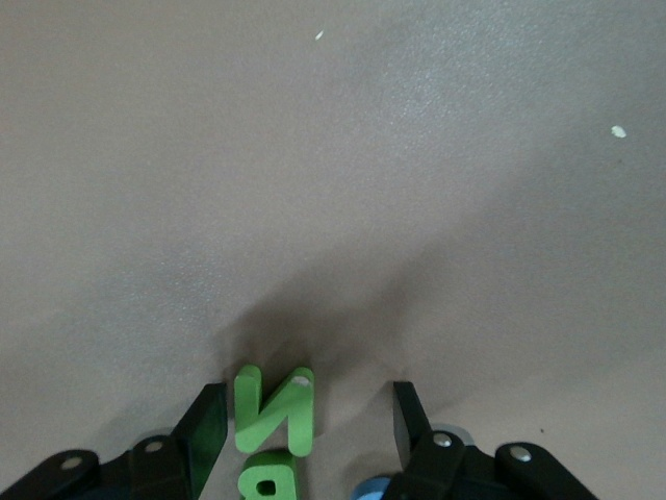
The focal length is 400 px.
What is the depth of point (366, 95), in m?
0.140
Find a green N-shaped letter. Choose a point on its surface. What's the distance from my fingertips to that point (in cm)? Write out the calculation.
Where the fingertips would meet: pixel (309, 398), depth: about 16.4 cm
Green N-shaped letter: pixel (292, 401), depth: about 14.4 cm
Ahead = object depth - fingertip depth = 14.4 - 16.4 = -2.0 cm
Right of the fingertips: about -0.4 cm
Down from the fingertips: about -0.6 cm
Total distance = sqrt(ahead^2 + right^2 + down^2) = sqrt((-2.0)^2 + (-0.4)^2 + (-0.6)^2) = 2.1 cm
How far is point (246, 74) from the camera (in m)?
0.140
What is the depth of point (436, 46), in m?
0.137
